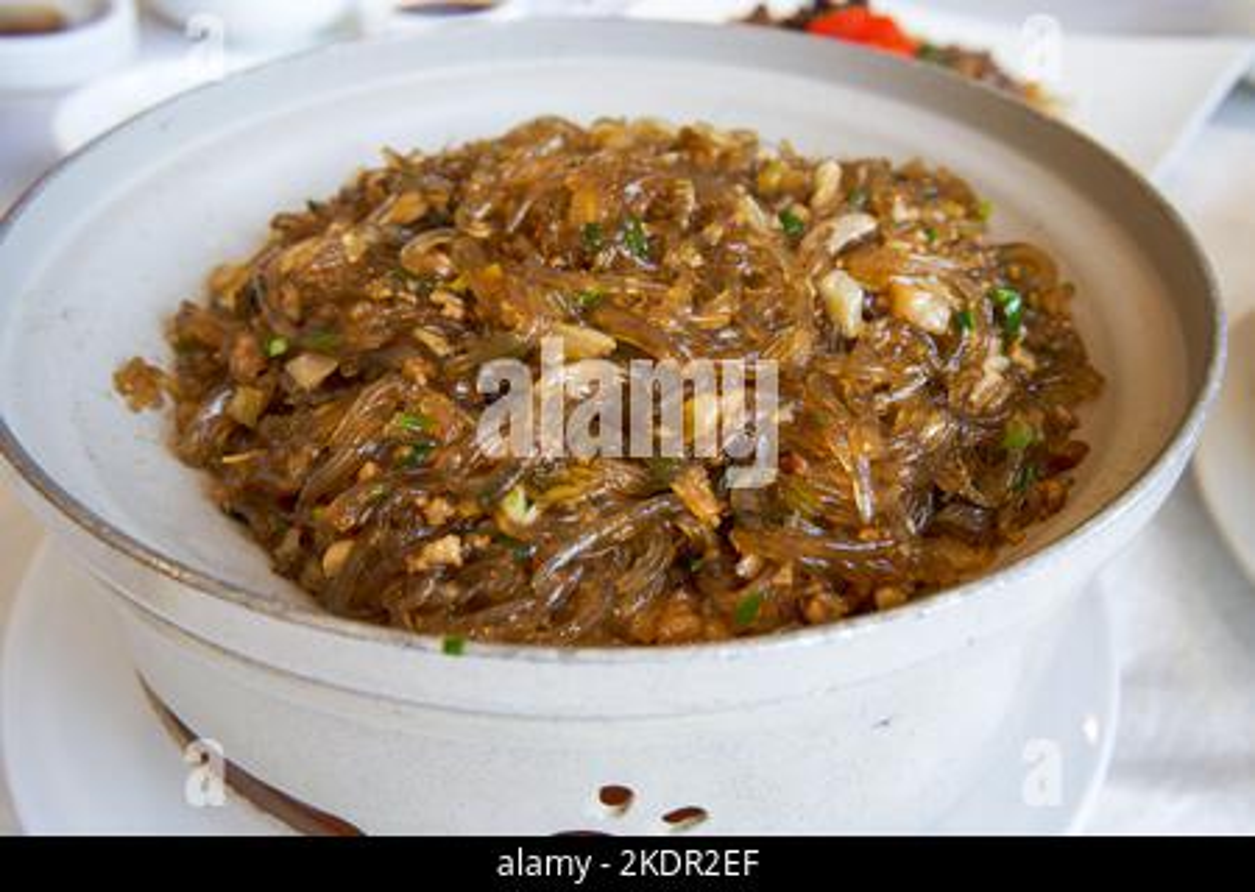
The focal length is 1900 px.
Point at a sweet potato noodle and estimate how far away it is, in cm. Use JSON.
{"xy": [628, 277], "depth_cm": 35.3}
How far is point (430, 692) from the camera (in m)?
0.298
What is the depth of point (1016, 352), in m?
0.370
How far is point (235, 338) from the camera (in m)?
0.369
